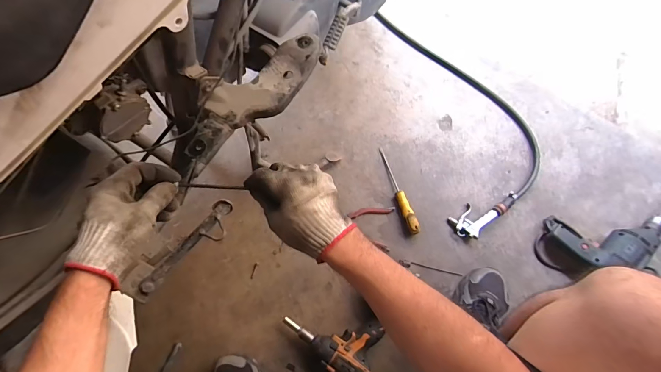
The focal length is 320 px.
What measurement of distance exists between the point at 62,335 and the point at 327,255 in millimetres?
256

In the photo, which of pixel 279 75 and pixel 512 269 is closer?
pixel 279 75

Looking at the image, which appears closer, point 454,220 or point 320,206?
point 320,206

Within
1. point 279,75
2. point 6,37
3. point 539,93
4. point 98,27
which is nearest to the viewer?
point 6,37

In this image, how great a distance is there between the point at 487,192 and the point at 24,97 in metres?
0.926

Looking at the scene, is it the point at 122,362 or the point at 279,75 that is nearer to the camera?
the point at 279,75

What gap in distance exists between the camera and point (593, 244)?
0.808m

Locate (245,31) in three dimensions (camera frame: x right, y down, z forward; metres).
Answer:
(-0.147, -0.266, 0.553)

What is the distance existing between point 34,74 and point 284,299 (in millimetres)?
653

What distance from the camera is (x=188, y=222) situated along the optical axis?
2.804 feet

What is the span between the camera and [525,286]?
0.814 m

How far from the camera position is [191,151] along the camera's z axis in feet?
1.382

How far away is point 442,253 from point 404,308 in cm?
51.8

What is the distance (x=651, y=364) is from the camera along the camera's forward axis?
0.955 ft

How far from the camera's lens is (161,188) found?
1.273 feet

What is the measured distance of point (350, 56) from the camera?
3.328 feet

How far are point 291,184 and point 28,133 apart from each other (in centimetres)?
24.2

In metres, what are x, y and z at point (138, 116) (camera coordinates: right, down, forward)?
(-0.250, -0.091, 0.419)

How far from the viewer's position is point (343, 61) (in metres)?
1.013

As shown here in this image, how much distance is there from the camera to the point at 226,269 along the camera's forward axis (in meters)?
0.806

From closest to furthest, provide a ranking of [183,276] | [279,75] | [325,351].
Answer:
[279,75], [325,351], [183,276]

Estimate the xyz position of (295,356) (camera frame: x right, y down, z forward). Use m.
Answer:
(-0.080, 0.395, 0.743)

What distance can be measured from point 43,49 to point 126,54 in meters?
0.065
